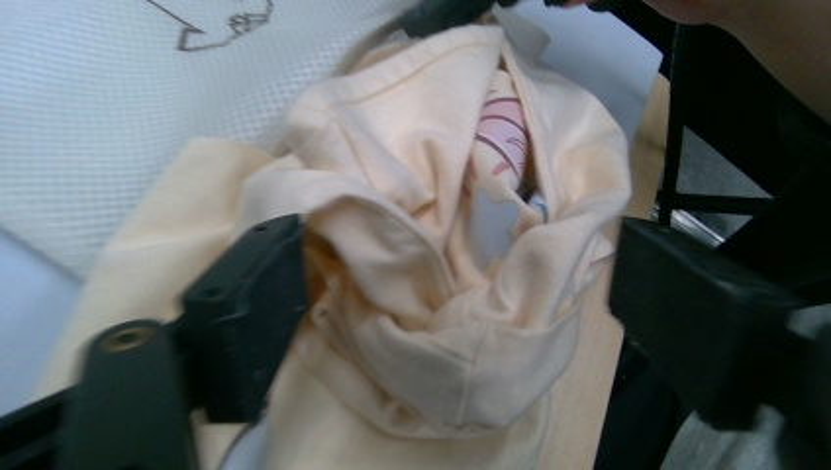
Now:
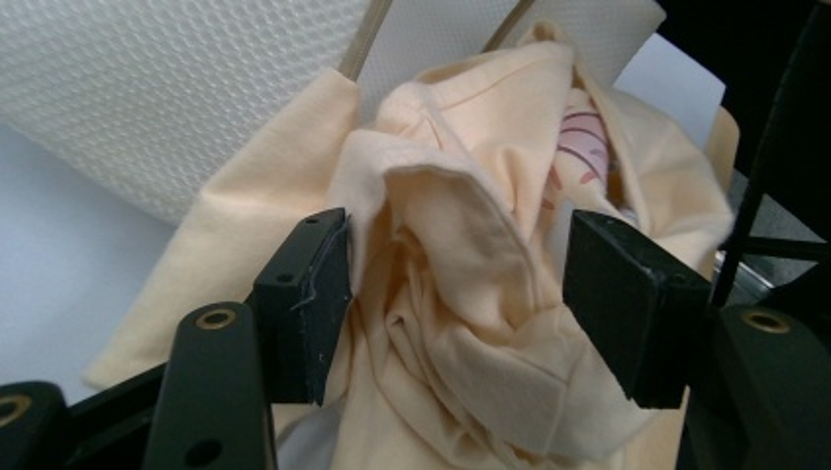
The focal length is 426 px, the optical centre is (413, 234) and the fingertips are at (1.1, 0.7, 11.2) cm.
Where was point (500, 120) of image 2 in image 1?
[422, 109]
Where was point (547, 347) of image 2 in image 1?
[455, 331]
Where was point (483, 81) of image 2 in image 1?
[406, 67]
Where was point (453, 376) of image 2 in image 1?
[377, 360]
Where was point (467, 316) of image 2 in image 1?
[385, 306]
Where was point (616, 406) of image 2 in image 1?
[516, 378]
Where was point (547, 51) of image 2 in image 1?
[471, 35]
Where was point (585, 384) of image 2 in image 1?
[487, 362]
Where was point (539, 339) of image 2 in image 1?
[449, 324]
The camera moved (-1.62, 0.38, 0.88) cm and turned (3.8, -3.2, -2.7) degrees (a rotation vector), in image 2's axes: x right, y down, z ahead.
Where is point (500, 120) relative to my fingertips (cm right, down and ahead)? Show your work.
Match in image 1: (422, 109)
Lens distortion: small
With the camera's turn undone = (422, 109) rotated by (-3.8, 3.2, 2.7) degrees = (451, 140)
Disparity in x = 451 - 500 = -49 px
Pixels from centre = 451 - 413 = 38 px
Depth = (focal length * move right - pixels from centre * move ahead) / disparity = (426 * (-1.62) - 38 * 0.88) / (-49) = (-690.12 - 33.44) / (-49) = -723.56 / (-49) = 14.8 cm
Right of the camera = (x - centre x) * depth / focal length = (500 - 413) * 14.8 / 426 = 3.0 cm
Down from the camera = (y - centre y) * depth / focal length = (120 - 234) * 14.8 / 426 = -4.0 cm
Offset = (right, down, depth) - fingertips = (3.0, -4.0, 14.8) - (1.1, 0.7, 11.2) = (1.9, -4.7, 3.6) cm
Between the fingers? no
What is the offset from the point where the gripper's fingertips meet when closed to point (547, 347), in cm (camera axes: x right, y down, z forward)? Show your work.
Match in image 1: (455, 331)
Lens distortion: small
With the camera's turn undone = (455, 331) rotated by (-3.8, 3.2, 2.7) degrees = (475, 365)
Disparity in x = 475 - 547 = -72 px
Pixels from centre = 475 - 413 = 62 px
Depth = (focal length * move right - pixels from centre * move ahead) / disparity = (426 * (-1.62) - 62 * 0.88) / (-72) = (-690.12 - 54.56) / (-72) = -744.68 / (-72) = 10.3 cm
Right of the camera = (x - centre x) * depth / focal length = (547 - 413) * 10.3 / 426 = 3.2 cm
Down from the camera = (y - centre y) * depth / focal length = (347 - 234) * 10.3 / 426 = 2.7 cm
Offset = (right, down, depth) - fingertips = (3.2, 2.7, 10.3) - (1.1, 0.7, 11.2) = (2.1, 2.0, -0.9) cm
Between the fingers? maybe
